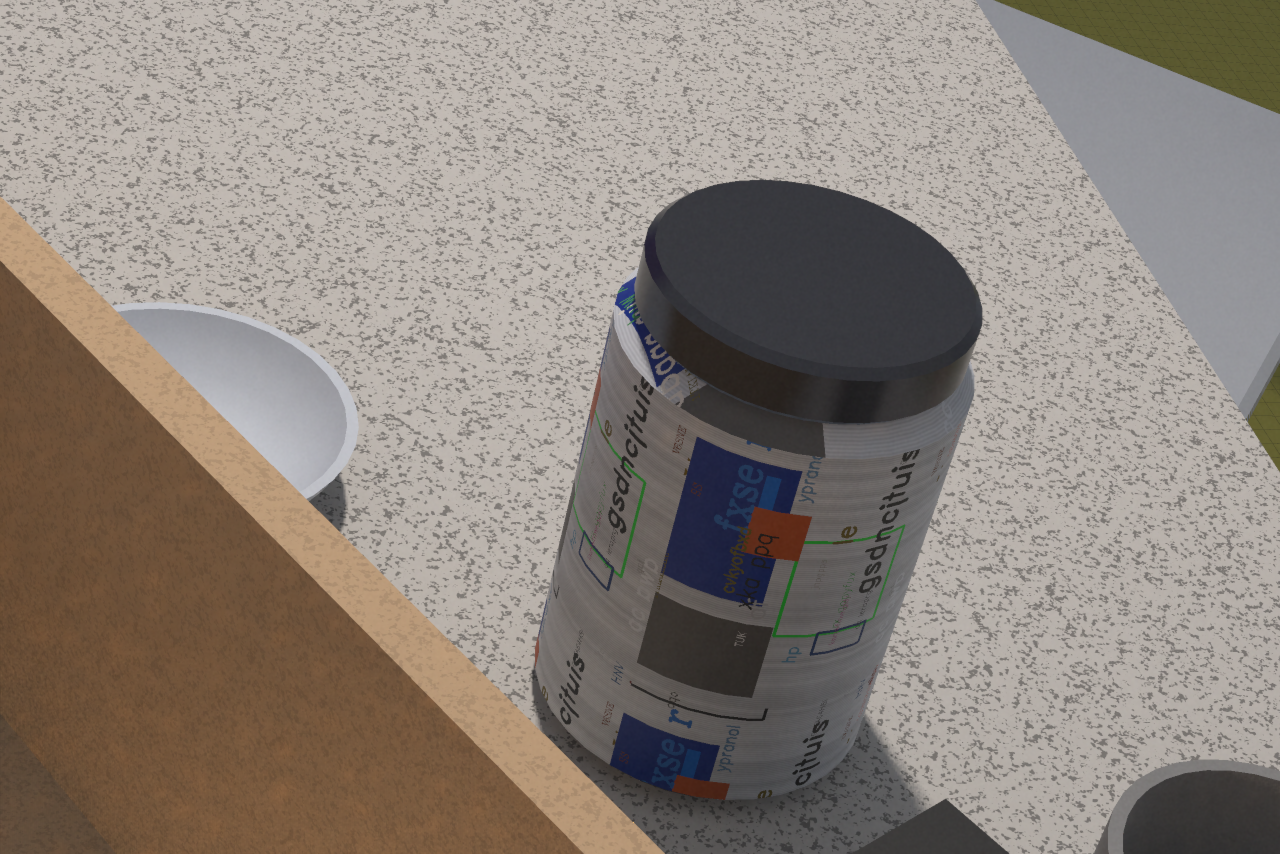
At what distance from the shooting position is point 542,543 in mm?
648

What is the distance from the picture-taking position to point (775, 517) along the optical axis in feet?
1.725

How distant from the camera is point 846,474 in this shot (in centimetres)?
52.0

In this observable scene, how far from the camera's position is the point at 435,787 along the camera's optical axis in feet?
1.388

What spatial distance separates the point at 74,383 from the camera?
482 mm

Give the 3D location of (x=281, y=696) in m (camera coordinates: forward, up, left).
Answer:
(0.455, -0.050, 0.066)

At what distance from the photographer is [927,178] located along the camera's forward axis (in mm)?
845

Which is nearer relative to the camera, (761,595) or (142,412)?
(142,412)

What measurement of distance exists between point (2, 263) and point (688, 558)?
158 mm

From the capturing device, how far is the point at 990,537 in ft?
2.259

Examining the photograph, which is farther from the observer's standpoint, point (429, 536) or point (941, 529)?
point (941, 529)

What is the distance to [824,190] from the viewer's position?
565 millimetres

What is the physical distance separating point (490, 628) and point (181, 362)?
0.388 feet

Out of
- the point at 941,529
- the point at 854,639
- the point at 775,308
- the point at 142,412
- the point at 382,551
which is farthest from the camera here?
the point at 941,529

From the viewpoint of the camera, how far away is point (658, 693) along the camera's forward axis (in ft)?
1.838

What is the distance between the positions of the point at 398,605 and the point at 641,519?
4.58 inches

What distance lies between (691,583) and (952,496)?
178mm

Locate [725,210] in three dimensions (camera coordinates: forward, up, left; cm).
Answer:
(54.9, 4.8, -1.9)

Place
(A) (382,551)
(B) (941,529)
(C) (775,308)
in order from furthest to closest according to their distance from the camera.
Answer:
(B) (941,529) > (A) (382,551) > (C) (775,308)

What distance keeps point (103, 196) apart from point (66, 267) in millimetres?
250

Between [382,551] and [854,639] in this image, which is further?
[382,551]

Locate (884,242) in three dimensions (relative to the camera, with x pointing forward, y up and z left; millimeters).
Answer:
(552, 41, -55)

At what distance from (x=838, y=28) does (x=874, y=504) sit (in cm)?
42.8
